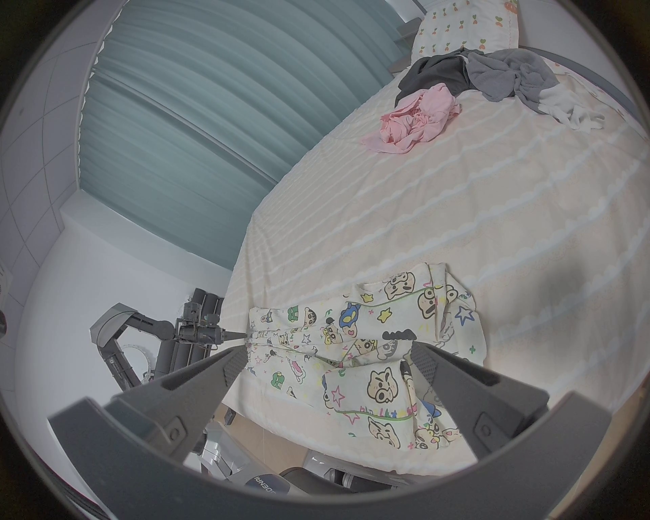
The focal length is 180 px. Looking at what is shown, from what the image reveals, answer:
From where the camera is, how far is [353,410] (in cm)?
17.8

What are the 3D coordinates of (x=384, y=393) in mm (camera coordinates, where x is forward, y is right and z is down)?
(163, 68, 150)

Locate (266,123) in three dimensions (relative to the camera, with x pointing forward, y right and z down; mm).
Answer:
(1116, -454, -1070)

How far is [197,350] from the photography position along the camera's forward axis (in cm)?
164.2

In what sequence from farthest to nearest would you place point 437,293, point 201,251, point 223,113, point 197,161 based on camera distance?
point 201,251 → point 197,161 → point 223,113 → point 437,293

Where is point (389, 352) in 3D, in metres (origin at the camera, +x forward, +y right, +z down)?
(0.227, 0.094, 0.133)

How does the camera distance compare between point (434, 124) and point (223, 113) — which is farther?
point (223, 113)

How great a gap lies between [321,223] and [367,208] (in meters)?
0.173

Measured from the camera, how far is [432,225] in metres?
0.258

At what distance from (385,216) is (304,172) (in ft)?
2.495

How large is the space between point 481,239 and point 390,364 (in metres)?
0.205

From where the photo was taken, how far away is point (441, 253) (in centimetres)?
23.1

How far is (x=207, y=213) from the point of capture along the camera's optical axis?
1.690 meters

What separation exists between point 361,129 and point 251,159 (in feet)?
3.586

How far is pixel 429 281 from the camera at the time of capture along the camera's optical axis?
0.665 feet

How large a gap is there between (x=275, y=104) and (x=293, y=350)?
1.538 meters

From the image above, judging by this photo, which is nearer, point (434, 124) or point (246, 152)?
point (434, 124)

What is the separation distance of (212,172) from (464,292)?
6.200 feet

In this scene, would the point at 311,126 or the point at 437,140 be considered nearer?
the point at 437,140

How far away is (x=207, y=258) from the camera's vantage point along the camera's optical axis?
2231 millimetres

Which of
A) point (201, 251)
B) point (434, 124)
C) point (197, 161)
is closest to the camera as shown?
point (434, 124)

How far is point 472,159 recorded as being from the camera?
9.18 inches

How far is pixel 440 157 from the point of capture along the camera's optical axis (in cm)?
29.2
